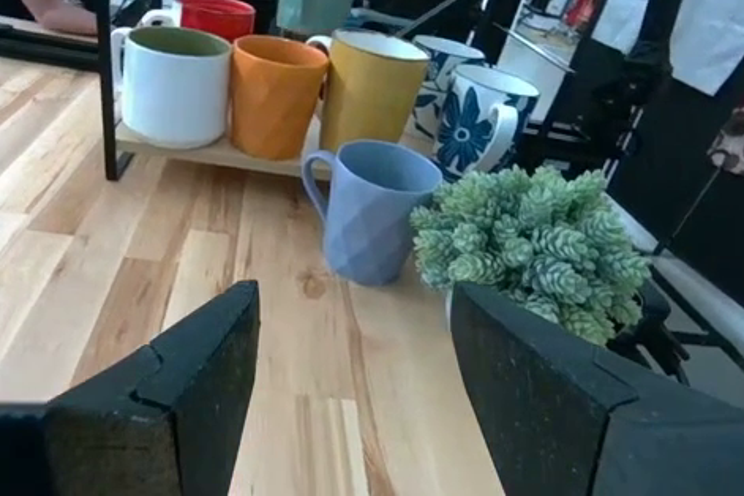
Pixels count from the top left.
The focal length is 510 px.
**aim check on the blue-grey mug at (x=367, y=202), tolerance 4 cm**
No.

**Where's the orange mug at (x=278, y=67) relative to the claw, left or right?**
Left.

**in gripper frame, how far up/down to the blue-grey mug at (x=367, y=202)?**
6.9 cm down.

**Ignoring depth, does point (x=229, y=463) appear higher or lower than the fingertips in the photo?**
Lower.

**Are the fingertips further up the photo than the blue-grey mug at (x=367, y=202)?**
No.

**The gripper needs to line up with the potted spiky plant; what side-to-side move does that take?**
12.4 cm right.

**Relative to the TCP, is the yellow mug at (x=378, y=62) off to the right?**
Yes.

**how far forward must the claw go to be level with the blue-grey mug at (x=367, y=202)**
27.6 cm.

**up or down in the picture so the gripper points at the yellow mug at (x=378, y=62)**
Up.

